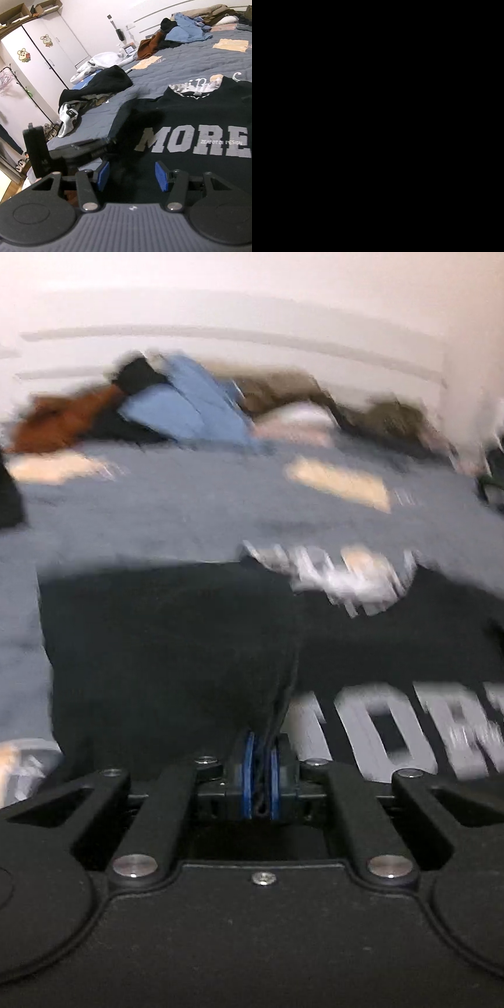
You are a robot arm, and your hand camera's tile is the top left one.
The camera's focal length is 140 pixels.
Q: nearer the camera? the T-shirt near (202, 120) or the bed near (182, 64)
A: That would be the T-shirt.
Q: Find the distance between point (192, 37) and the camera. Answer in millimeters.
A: I'd estimate 751 mm.
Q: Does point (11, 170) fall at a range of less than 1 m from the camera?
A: no
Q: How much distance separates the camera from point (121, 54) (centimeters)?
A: Close to 126.8 cm.
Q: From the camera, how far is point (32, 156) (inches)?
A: It's 6.5 in away.
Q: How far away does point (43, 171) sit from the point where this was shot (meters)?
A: 0.175 m, roughly.
